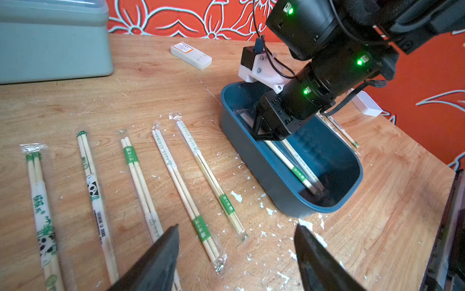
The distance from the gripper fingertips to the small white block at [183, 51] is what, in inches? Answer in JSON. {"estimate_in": 17.0}
